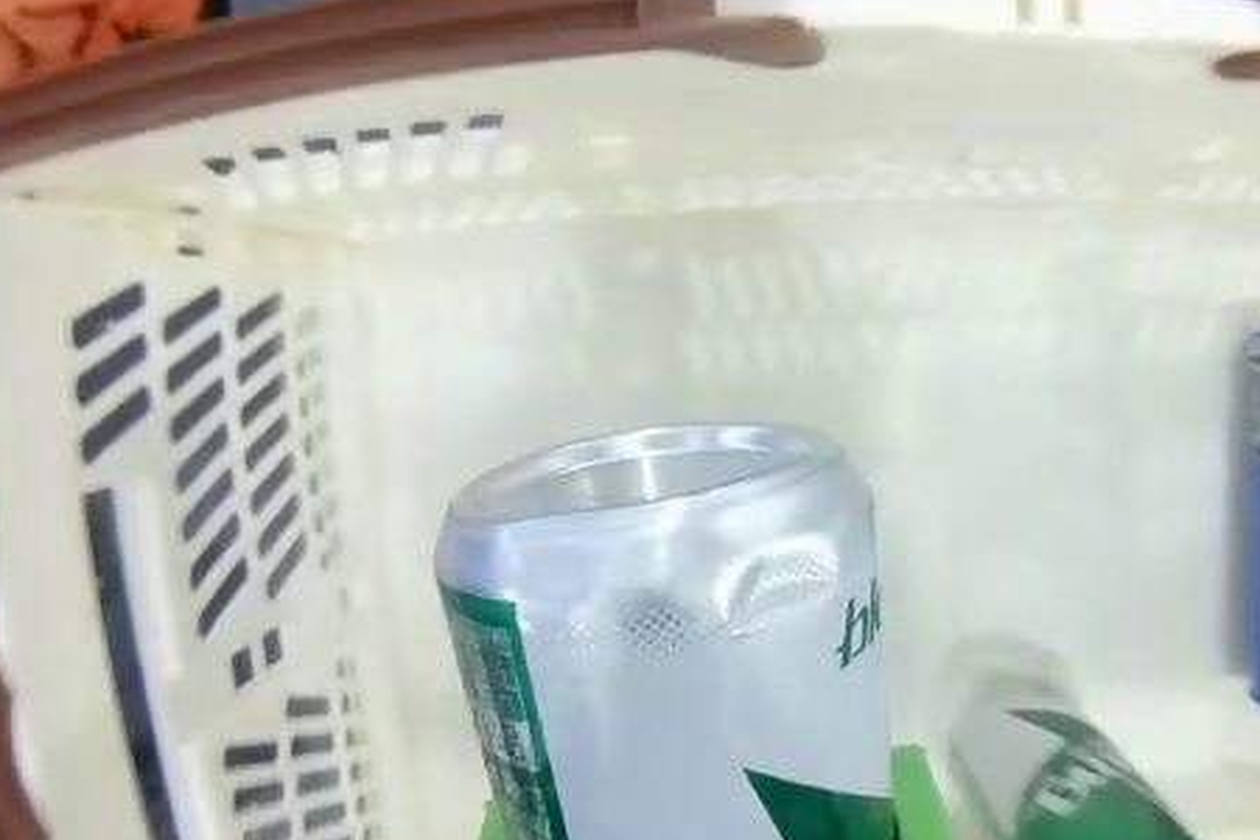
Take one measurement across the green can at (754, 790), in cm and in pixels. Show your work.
True span ≈ 4.9 cm
Edges: (502, 813), (892, 778)
Apparent span = √((892 - 502)² + (813 - 778)²) = 392 px
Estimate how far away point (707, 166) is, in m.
0.256
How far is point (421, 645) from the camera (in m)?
0.350
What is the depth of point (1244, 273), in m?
0.315
